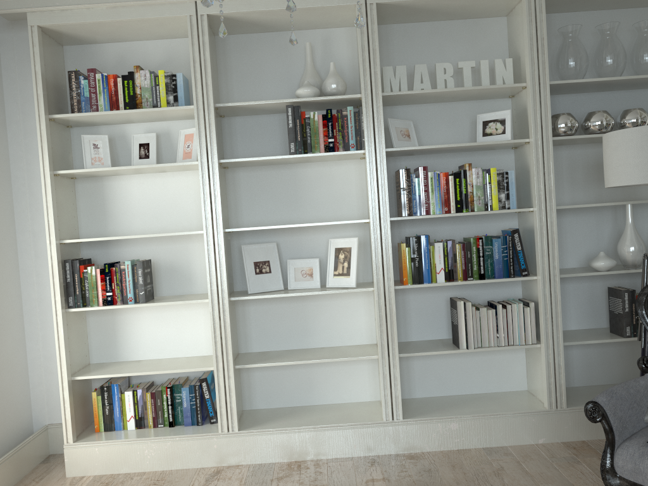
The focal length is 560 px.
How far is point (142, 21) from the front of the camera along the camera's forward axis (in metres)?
3.27

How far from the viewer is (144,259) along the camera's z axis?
3.50m

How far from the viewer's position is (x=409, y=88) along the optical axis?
3.62 metres

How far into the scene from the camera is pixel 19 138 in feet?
11.8

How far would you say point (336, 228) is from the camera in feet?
12.0

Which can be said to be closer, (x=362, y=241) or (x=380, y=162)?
(x=380, y=162)

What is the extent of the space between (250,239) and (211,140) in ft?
2.34

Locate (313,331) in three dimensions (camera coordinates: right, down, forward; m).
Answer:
(-0.07, 0.58, 3.67)

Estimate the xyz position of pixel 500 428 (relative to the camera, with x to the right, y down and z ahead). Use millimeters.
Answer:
(1043, 1095, 3310)

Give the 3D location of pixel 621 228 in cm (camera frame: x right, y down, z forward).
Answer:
(194, -10, 366)

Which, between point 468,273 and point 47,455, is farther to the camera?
point 47,455

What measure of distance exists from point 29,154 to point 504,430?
3.42 m

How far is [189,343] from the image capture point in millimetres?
3665

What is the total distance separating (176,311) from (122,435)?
2.64ft

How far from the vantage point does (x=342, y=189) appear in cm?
364

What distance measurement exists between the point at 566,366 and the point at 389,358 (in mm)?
1270

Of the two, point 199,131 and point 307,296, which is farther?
point 307,296

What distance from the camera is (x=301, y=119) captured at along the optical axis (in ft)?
10.8

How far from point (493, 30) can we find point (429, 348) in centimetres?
207

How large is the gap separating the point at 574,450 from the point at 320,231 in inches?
77.5

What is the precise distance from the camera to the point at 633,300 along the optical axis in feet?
11.0
